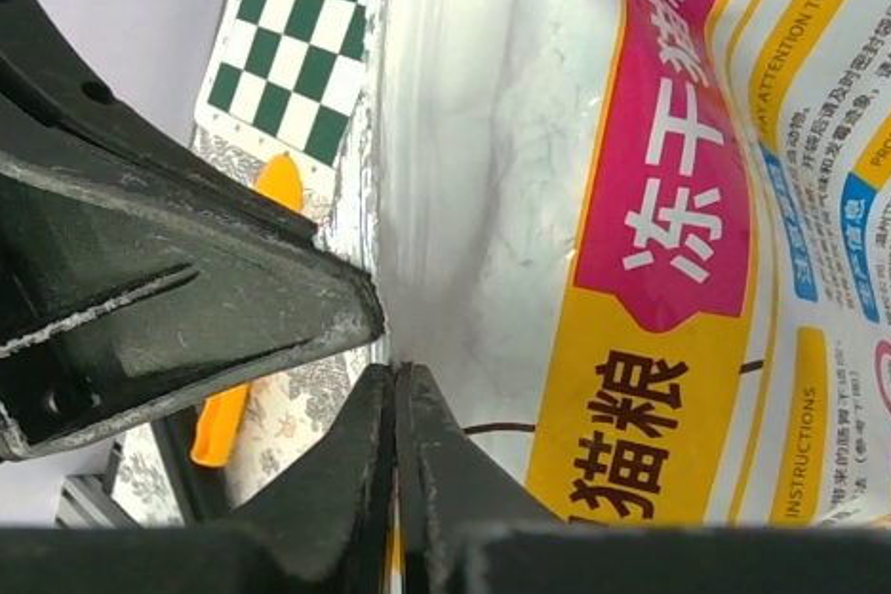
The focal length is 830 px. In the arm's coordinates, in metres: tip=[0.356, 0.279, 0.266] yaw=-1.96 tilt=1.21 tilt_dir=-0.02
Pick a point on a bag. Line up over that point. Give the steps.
Bag: pixel (707, 256)
Where the gripper would land: (852, 408)
Error right in the picture ≈ 0.044 m, after correcting for the viewing angle (in raw pixels, the point is left of the landing spot)
Error up in the picture ≈ 0.021 m
Picture right, in the arm's axes = (cos(yaw), sin(yaw)) = (cos(-1.96), sin(-1.96)) = (-0.379, -0.925)
Picture up, in the arm's axes = (-sin(yaw), cos(yaw)) = (0.925, -0.379)
Move = error right × picture right + error up × picture up = 0.044 × (-0.379, -0.925) + 0.021 × (0.925, -0.379) = (0.003, -0.049) m
Goal = tip + move = (0.356, 0.279) + (0.003, -0.049) = (0.359, 0.230) m
Length of the move = √(0.003² + (-0.049)²) = 0.049 m
Lined up before moving (within 0.02 m)? 0.049 ≥ 0.02, so no
